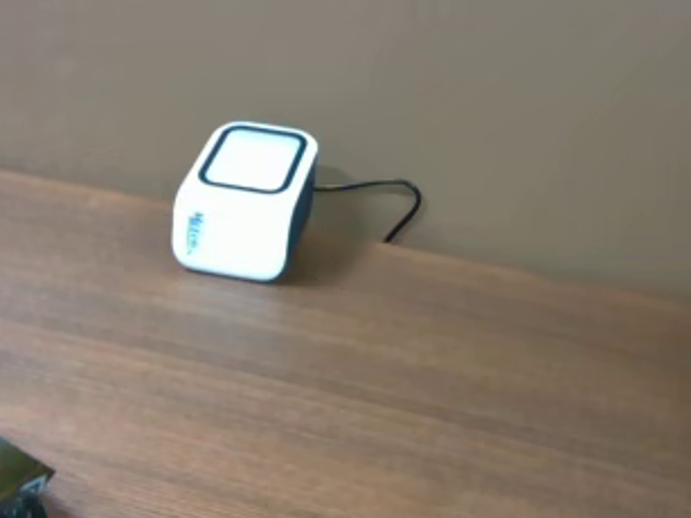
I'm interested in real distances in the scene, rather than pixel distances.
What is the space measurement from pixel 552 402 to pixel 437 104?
27.3 cm

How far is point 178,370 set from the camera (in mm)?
452

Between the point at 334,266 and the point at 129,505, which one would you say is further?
the point at 334,266

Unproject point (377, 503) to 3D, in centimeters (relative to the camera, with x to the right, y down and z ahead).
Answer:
(1.6, 12.1, 36.1)

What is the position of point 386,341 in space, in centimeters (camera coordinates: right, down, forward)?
(2.9, 5.6, 50.0)

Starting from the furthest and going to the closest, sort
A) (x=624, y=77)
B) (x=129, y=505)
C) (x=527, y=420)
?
(x=624, y=77) > (x=527, y=420) > (x=129, y=505)

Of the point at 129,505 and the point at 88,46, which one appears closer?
the point at 129,505

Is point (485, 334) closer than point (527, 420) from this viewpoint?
No

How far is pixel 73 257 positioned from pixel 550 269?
39.4 cm

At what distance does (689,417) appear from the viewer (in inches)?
17.49

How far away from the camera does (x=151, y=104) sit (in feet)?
2.228

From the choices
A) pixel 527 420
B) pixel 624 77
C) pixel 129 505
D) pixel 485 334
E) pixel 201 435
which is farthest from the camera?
pixel 624 77

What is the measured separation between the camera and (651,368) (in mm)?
494

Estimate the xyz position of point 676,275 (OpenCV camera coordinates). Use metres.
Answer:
(0.286, 0.014, 0.607)

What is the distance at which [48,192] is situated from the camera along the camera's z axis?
687 millimetres

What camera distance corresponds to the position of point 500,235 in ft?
2.089

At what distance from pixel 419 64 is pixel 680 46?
0.203 meters

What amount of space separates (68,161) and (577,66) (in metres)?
0.480

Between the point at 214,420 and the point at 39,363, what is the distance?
11.7cm

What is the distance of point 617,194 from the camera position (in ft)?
1.947

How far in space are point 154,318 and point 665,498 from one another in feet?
1.099

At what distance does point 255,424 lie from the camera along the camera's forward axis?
16.13 inches

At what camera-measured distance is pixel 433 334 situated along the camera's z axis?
1.679 ft
